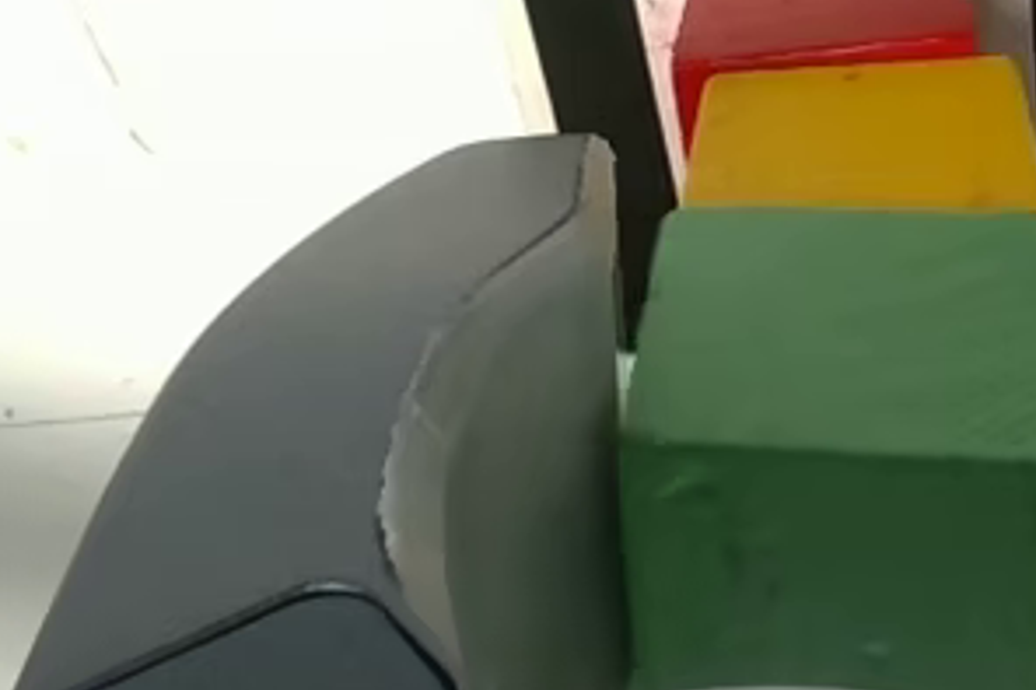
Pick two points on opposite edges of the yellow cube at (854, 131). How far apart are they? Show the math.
True span ≈ 3.9 cm
Edge pixels: (699, 127), (1035, 137)
Span in pixels = √((1035 - 699)² + (137 - 127)²) = 336 px
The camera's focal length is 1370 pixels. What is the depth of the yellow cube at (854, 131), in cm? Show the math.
Depth = focal length · true span / span in pixels = 1370 · 3.9 / 336 = 15.9 cm
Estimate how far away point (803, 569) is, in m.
0.117
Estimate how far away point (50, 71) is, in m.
0.245
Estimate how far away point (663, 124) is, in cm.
23.3
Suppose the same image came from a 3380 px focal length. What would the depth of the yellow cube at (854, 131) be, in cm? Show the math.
Depth = focal length · true span / span in pixels = 3380 · 3.9 / 336 = 39.2 cm
